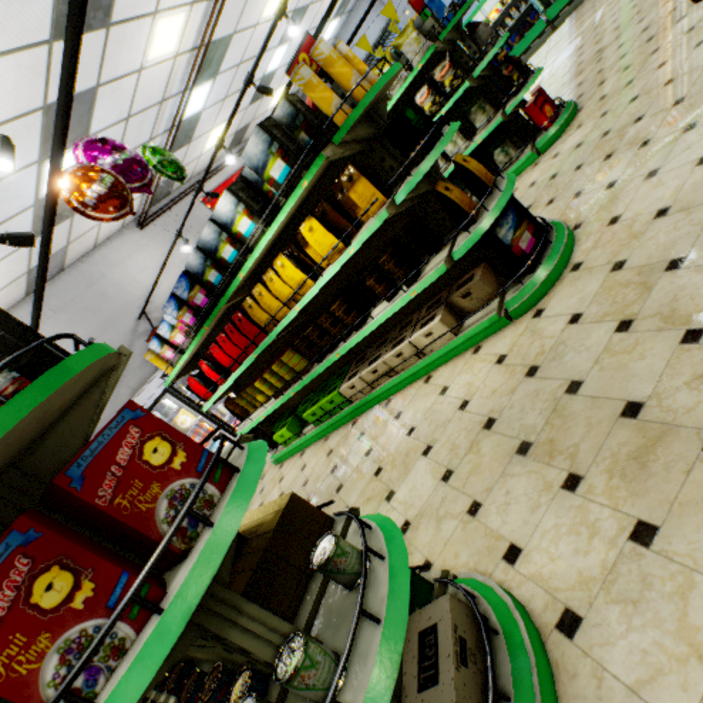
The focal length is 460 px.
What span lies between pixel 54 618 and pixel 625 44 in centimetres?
817

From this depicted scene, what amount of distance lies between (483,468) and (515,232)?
74.1 inches

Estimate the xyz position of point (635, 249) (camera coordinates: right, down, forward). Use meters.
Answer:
(1.84, -0.65, 2.86)

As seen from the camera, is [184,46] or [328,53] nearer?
[328,53]

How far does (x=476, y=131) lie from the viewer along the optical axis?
6.02 meters

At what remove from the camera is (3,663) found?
3.47 feet

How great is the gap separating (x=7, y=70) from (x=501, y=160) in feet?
18.8

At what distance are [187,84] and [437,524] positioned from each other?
27.9 ft

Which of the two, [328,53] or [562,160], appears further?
[562,160]

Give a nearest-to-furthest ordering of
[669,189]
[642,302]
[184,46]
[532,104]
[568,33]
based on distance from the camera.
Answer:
[642,302] < [669,189] < [532,104] < [184,46] < [568,33]

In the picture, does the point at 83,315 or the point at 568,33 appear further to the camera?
the point at 568,33

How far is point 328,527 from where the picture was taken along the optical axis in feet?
6.79

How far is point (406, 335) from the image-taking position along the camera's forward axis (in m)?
4.37

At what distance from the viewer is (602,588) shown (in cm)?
165

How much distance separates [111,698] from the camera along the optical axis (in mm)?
1034

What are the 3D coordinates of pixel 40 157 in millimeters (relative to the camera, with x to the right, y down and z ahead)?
(-4134, -2588, 6370)

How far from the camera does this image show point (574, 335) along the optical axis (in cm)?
281

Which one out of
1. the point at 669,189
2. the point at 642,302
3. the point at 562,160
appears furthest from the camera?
the point at 562,160

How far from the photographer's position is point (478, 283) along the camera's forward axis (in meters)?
3.77

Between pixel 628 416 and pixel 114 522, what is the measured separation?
6.90ft

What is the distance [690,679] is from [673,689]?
6 centimetres

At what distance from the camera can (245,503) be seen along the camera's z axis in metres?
1.32

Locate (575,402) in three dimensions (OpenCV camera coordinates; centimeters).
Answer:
(122, 28, 241)
